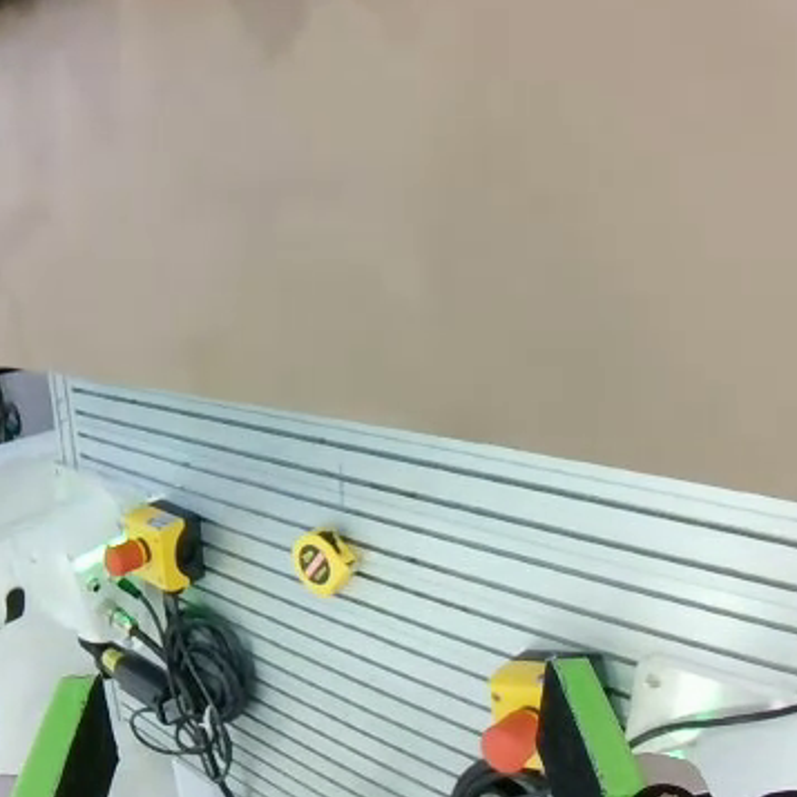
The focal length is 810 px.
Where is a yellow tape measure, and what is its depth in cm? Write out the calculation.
Position in the image: (324, 561)
Opposite edges: (300, 538), (345, 582)
Size in pixels = sqrt((345 - 300)^2 + (582 - 538)^2) = 63 px
Physical size ≈ 5.9 cm
Depth = focal length * physical size / size in pixels = 810 * 5.9 / 63 = 75.9 cm
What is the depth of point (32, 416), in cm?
308.2
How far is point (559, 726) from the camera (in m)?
0.122
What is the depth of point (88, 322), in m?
0.691
